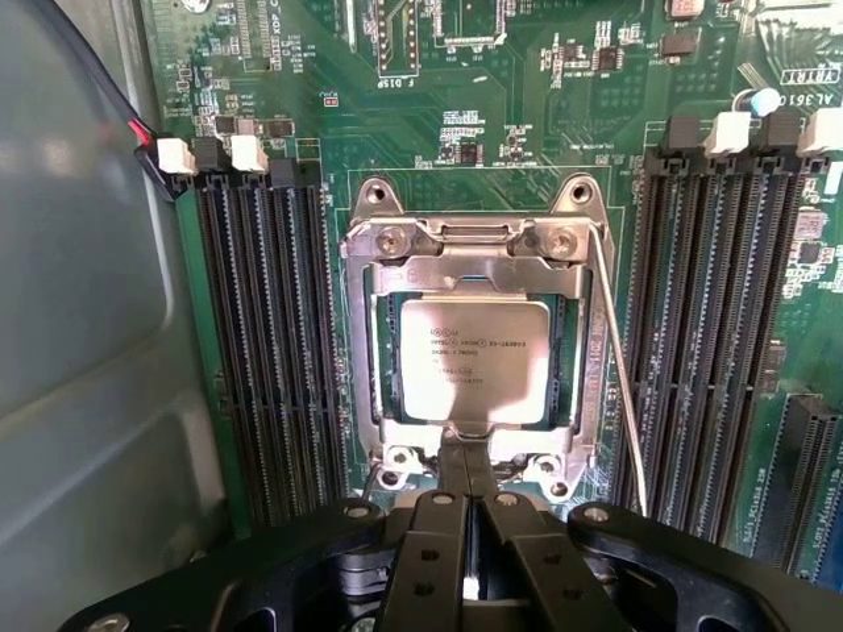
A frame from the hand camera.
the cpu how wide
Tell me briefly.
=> A grasp on the cpu requires a jaw opening of about 1.7 in.
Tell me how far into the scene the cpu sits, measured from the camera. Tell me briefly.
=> The cpu is at a depth of 5.9 in.
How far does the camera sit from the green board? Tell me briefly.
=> Relative to the camera, the green board sits at a depth of 5.4 in.
